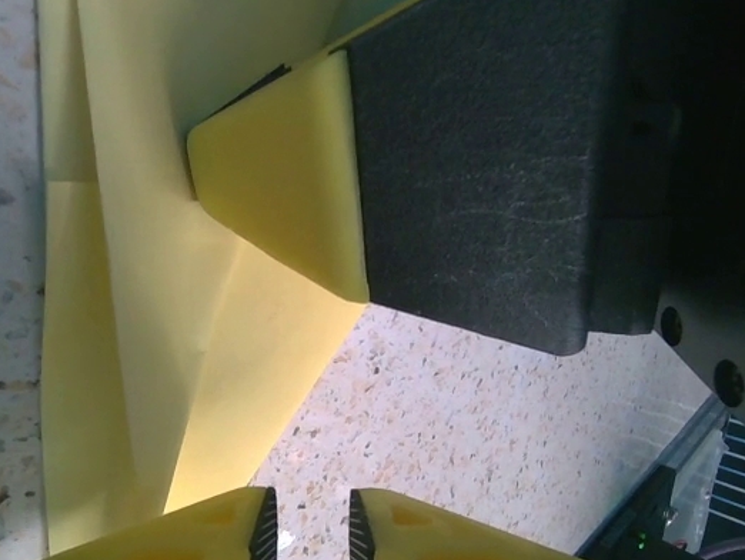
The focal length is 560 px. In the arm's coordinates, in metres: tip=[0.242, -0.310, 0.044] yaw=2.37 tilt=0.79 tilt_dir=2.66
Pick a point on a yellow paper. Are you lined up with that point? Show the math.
Yellow paper: at (211, 340)
Where the gripper would land, going straight down: (201, 442)
Offset right in the picture: about 0.004 m
Offset up in the picture: about 0.022 m
Picture right, in the arm's axes = (cos(yaw), sin(yaw)) = (cos(2.37), sin(2.37)) = (-0.717, 0.697)
Picture up, in the arm's axes = (-sin(yaw), cos(yaw)) = (-0.697, -0.717)
Move = offset right * picture right + offset up * picture up = 0.004 * (-0.717, 0.697) + 0.022 * (-0.697, -0.717) = (-0.018, -0.013) m
Target = tip + move = (0.242, -0.310) + (-0.018, -0.013) = (0.224, -0.323) m
Distance to move = sqrt((-0.018)^2 + (-0.013)^2) = 0.022 m
Lined up (within 0.02 m)? 0.022 >= 0.02, so no
